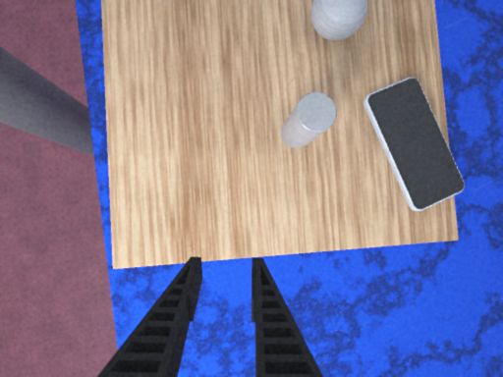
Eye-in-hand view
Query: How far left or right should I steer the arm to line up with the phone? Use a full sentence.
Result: Centering the tool tip on the phone calls for a sideways translation of 19.4 cm right.
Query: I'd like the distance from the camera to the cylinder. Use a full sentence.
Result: The range from the camera to the cylinder is 24.9 cm.
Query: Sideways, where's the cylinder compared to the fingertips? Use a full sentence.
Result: The off-center distance of the cylinder from the gripper centerline is 6.0 cm right.
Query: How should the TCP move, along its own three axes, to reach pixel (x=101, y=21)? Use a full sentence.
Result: Expressed in the hand's own frame, the displacement to pixel (x=101, y=21) is 15.0 cm left, 12.4 cm up and 25.4 cm forward.
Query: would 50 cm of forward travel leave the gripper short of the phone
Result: no
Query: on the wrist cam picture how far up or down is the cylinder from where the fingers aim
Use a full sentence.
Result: Seen from the wrist camera, the cylinder sits off the gripper axis vertically, at 3.9 cm up.
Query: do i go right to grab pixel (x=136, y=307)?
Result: no
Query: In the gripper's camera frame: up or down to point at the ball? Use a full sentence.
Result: Judging by the wrist camera, the tool tip reaches alignment with the ball by moving up.
